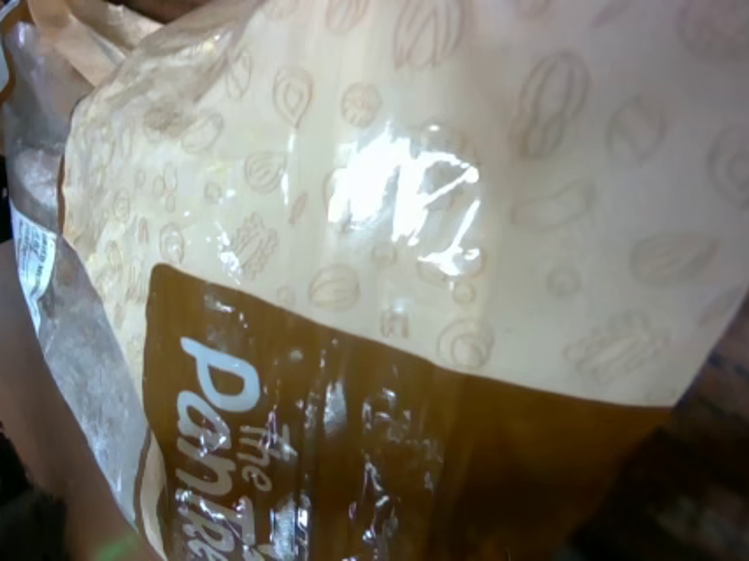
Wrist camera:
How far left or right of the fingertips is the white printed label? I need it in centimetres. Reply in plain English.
Taken left-right from the claw, the white printed label is located 7 cm left.
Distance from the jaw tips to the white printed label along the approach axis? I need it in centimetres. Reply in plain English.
For the fingertips to be even with the white printed label, the arm must advance 7 cm.
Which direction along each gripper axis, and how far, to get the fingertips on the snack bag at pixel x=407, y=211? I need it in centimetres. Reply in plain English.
The fingertips will meet the snack bag after a gripper-frame move of 1 cm right, 5 cm up and 0 cm back.
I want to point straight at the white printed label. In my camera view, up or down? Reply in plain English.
From the wrist cam's viewpoint, getting the tool on the white printed label means going up.
